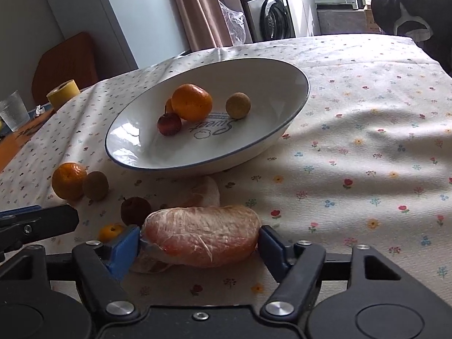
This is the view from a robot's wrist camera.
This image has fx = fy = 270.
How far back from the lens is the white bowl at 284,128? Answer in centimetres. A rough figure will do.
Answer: 19 centimetres.
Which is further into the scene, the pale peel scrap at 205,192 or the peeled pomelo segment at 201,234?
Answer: The pale peel scrap.
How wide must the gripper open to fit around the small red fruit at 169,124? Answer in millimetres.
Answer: 25 millimetres.
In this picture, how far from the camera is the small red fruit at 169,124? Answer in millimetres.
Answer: 283 millimetres.
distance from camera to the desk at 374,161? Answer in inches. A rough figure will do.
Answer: 7 inches.
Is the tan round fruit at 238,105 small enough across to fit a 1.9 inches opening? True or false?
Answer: True.
